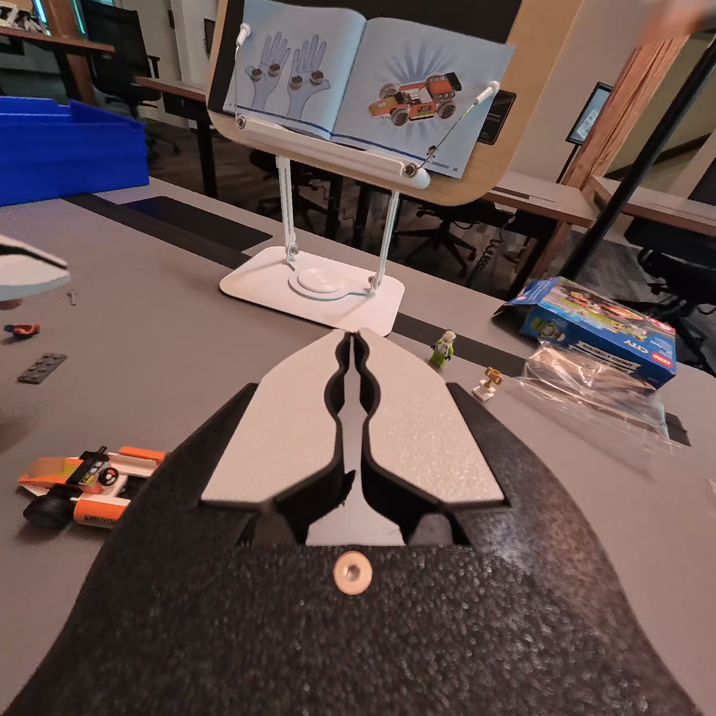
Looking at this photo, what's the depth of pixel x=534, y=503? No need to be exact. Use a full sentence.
The estimated depth of pixel x=534, y=503 from the camera is 0.06 meters.

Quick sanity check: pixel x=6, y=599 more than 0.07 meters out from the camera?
Yes

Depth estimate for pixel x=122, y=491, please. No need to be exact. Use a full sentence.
Looking through the camera, pixel x=122, y=491 is about 0.20 meters away.

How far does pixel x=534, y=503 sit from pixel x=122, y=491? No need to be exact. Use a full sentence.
The straight-line distance between pixel x=122, y=491 and pixel x=534, y=503 is 0.24 meters.

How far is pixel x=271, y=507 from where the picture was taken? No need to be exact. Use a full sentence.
The distance from the camera to pixel x=271, y=507 is 0.06 meters.

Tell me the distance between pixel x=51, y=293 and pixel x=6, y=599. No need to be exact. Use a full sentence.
From pixel x=51, y=293 to pixel x=6, y=599 it is 0.30 meters.

